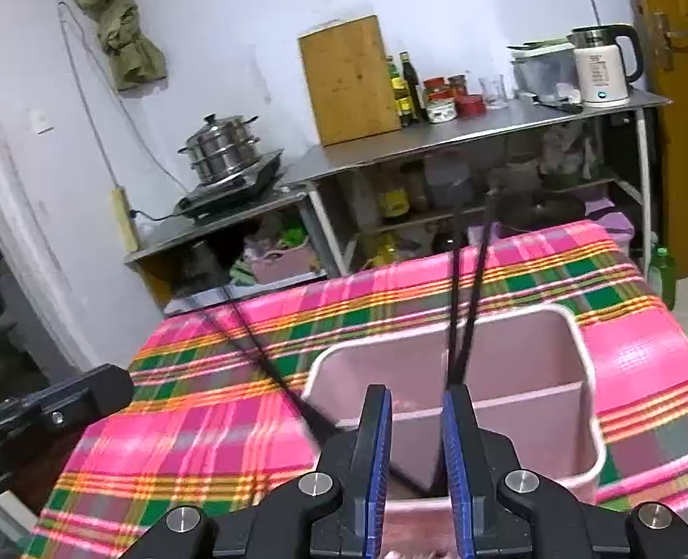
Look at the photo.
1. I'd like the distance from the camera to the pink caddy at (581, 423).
19 centimeters
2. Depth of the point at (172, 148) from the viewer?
175 centimeters
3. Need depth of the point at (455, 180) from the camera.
150 centimeters
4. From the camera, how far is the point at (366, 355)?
26 centimeters
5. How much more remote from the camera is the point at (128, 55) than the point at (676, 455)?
122 centimeters
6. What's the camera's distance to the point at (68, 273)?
121 centimeters
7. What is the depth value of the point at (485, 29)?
133 centimeters
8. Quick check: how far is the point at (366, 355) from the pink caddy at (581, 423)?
13 centimeters
